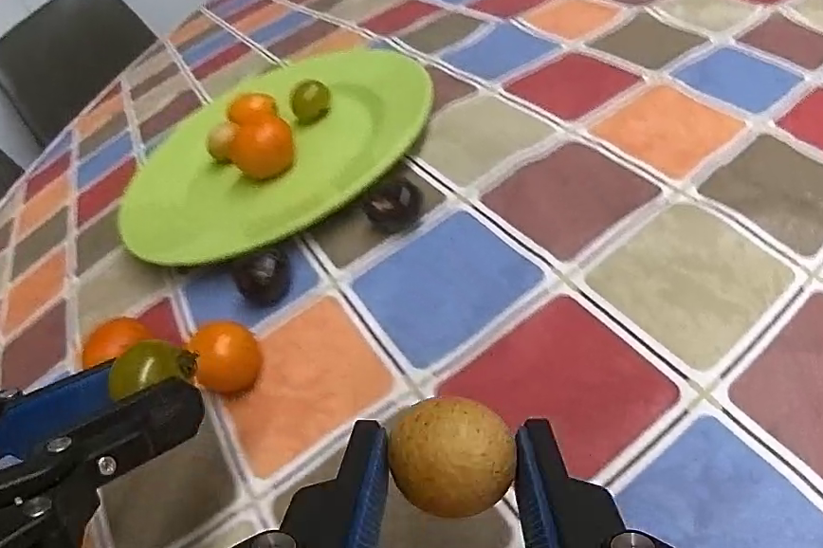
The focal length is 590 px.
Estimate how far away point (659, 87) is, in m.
0.31
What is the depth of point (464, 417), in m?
0.11
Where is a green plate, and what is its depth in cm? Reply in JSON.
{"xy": [186, 210], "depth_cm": 33.8}
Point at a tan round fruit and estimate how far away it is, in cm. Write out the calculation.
Location: (449, 448)
Edge pixels: (451, 397), (451, 518)
Size in pixels = 518 - 397 = 121 px
Physical size ≈ 2.4 cm
Depth = focal length · physical size / size in pixels = 590 · 2.4 / 121 = 11.7 cm
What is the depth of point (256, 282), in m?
0.26
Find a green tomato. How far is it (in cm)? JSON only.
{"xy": [149, 363], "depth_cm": 15.1}
